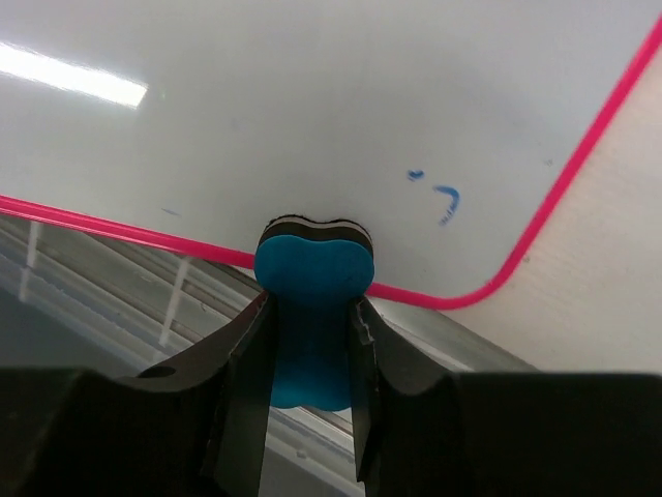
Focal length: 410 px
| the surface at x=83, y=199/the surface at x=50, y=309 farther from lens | the surface at x=50, y=309 |
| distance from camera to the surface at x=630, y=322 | 6.5 inches |
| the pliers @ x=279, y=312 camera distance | not in the image |
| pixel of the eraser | x=310, y=264 |
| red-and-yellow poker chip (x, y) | no red-and-yellow poker chip visible |
